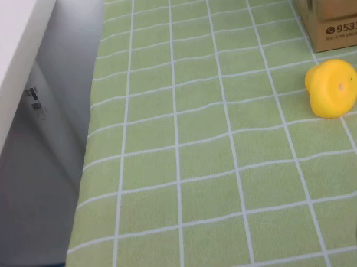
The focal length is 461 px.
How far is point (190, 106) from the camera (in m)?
0.439
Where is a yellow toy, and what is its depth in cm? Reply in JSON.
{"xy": [331, 87], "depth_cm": 38.2}
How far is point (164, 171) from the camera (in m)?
0.385
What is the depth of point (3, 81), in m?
0.462
